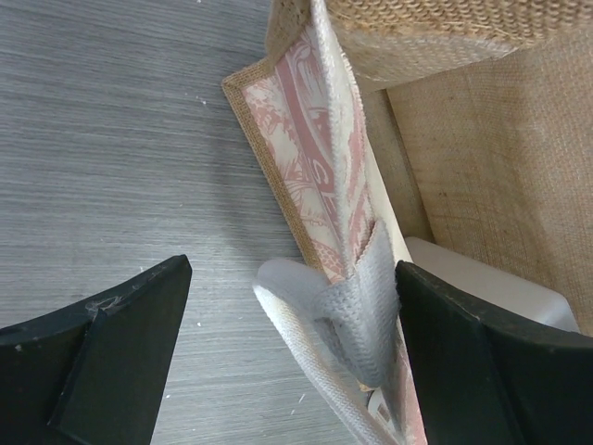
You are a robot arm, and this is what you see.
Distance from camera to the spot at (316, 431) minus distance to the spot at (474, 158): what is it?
14.4 centimeters.

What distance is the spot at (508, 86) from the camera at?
18.5 centimeters.

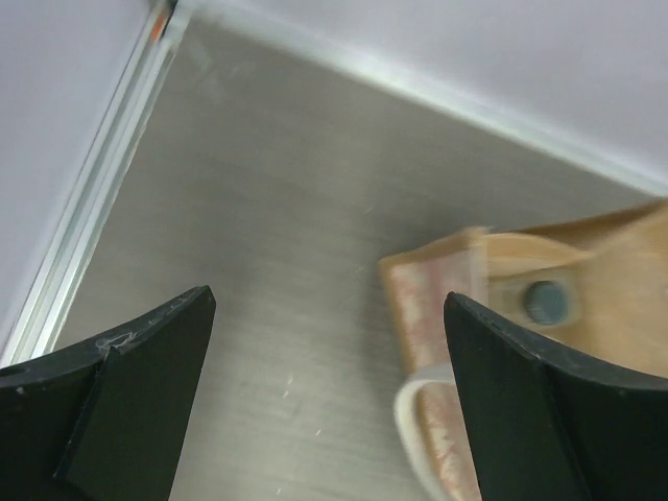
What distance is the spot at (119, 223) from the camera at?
44.4 centimeters.

